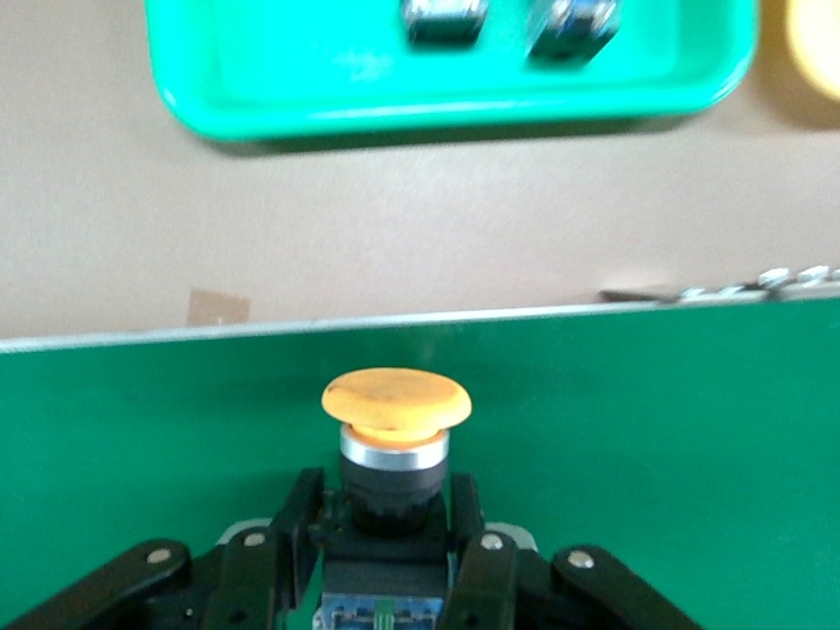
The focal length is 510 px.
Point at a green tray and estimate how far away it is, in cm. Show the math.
Position in the image: (246, 68)
Edges: (154, 70), (746, 70)
Apparent size = 746 - 154 = 592 px
Physical size ≈ 24.8 cm
Depth = focal length × physical size / apparent size = 510 × 24.8 / 592 = 21.4 cm
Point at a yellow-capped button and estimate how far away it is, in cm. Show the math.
Position in the image: (395, 406)
Edges: (323, 395), (468, 415)
Apparent size = √((468 - 323)² + (415 - 395)²) = 146 px
Physical size ≈ 3.9 cm
Depth = focal length × physical size / apparent size = 510 × 3.9 / 146 = 13.6 cm
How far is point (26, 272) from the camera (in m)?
0.242
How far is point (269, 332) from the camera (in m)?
0.177
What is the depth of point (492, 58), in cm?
23.3
